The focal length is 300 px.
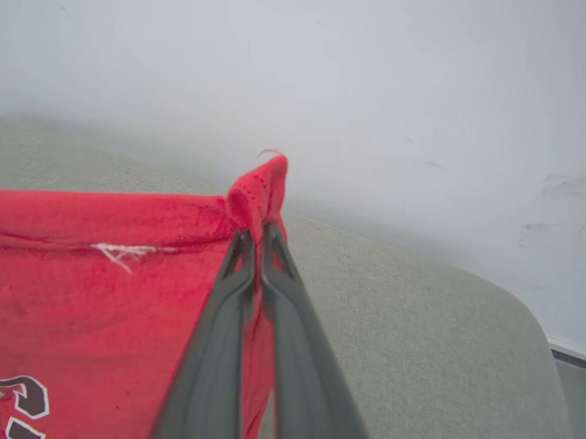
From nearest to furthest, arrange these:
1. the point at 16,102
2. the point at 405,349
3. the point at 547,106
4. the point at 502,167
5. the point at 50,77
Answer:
1. the point at 405,349
2. the point at 547,106
3. the point at 502,167
4. the point at 50,77
5. the point at 16,102

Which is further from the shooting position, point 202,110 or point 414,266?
point 202,110

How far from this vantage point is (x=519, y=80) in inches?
15.21

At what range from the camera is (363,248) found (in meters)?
0.446

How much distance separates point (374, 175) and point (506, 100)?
0.196 meters

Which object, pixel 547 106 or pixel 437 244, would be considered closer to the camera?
pixel 547 106

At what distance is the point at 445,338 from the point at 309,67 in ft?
1.286

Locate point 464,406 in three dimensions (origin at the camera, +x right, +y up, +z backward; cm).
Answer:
(17.8, -19.6, -32.9)

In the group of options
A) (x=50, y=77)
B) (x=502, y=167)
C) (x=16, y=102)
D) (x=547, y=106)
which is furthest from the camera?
(x=16, y=102)

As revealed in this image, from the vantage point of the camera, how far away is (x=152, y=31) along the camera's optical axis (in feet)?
1.410

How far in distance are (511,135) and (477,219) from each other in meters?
0.158

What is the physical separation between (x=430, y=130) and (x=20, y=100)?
834 mm

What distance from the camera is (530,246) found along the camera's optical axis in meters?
0.556

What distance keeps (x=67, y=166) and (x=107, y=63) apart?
0.204 metres

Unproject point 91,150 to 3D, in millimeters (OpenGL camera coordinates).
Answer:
(-338, 116, -461)

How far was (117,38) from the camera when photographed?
447 millimetres

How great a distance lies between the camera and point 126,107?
536 mm

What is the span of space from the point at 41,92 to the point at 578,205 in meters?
0.988

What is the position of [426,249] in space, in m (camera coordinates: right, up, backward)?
(0.256, -0.057, -0.614)

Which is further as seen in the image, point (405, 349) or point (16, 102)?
point (16, 102)

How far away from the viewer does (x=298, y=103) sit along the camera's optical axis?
0.464m

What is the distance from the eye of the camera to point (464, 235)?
57.1cm

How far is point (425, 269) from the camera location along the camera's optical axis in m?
0.448
